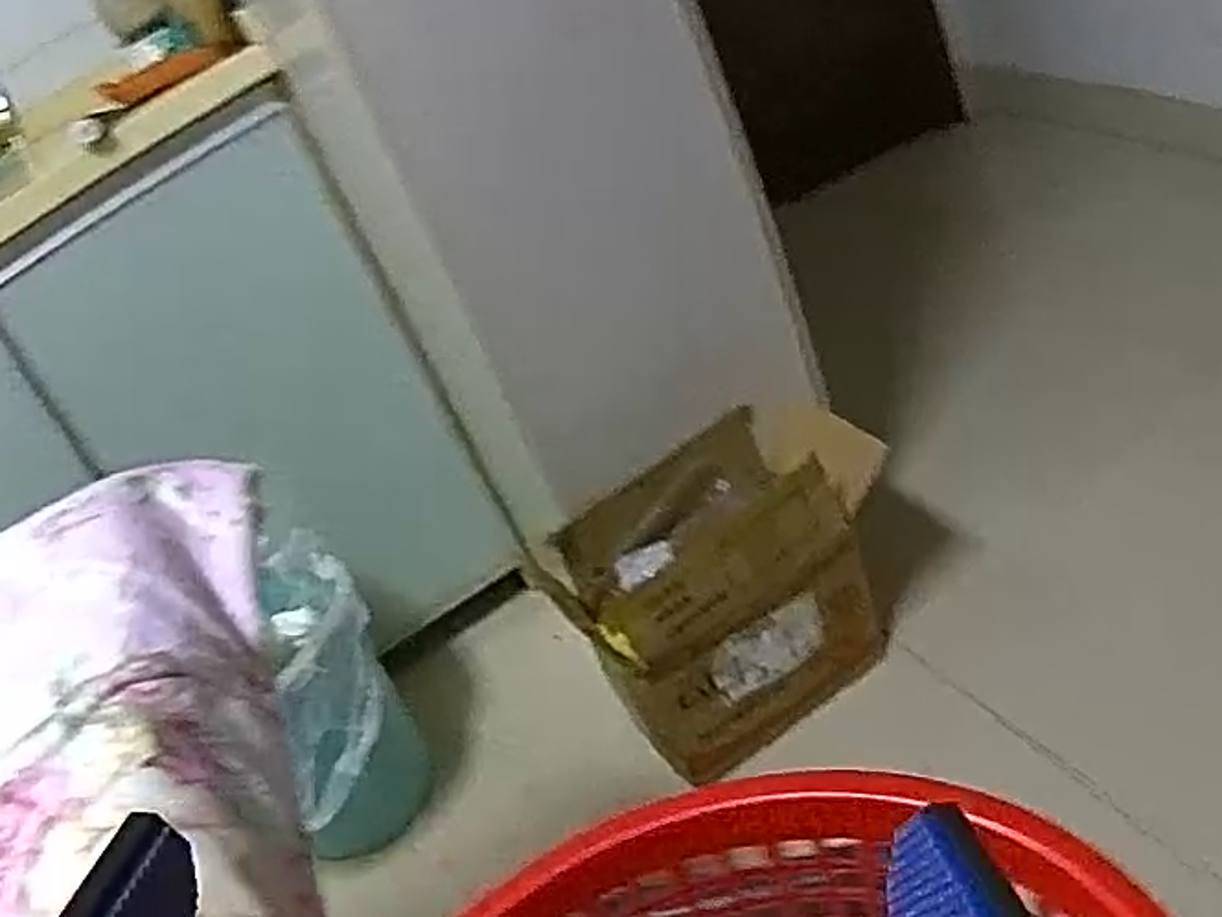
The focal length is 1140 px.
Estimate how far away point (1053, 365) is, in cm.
141.0
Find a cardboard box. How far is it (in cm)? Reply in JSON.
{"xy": [720, 601], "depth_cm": 103.3}
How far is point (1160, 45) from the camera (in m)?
1.635
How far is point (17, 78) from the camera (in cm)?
141.0
